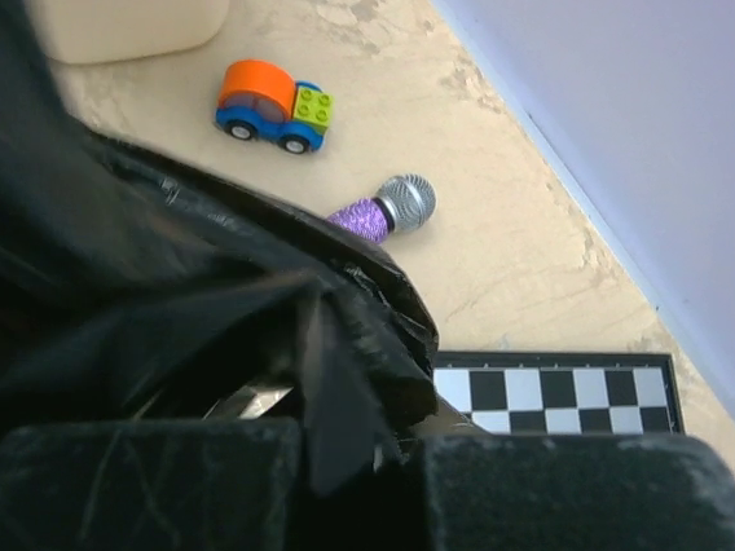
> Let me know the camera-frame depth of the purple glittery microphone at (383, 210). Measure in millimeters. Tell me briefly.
About 438 mm.
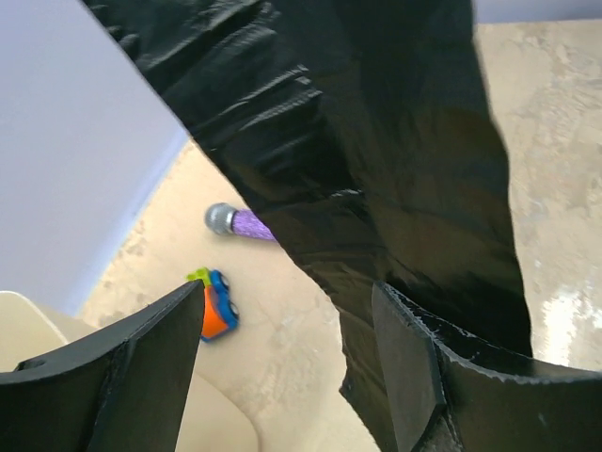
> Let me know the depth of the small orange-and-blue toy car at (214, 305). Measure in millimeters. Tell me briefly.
About 480 mm.
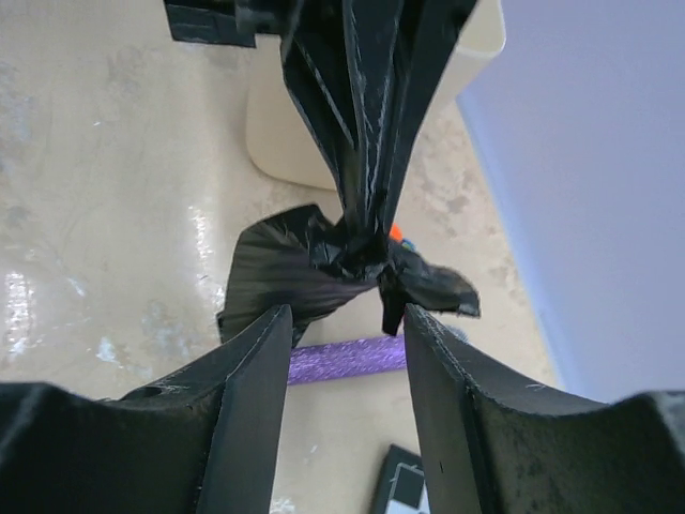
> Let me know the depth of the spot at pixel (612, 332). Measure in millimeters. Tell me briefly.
About 569 mm.
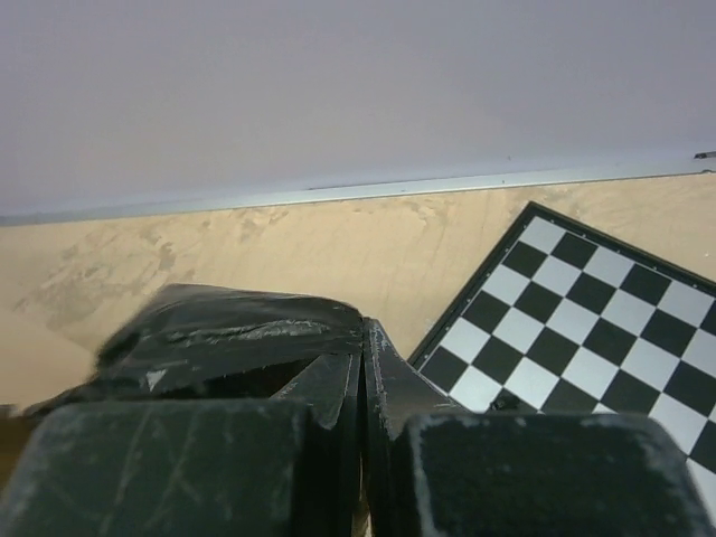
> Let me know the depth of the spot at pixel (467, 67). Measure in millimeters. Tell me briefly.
About 443 mm.
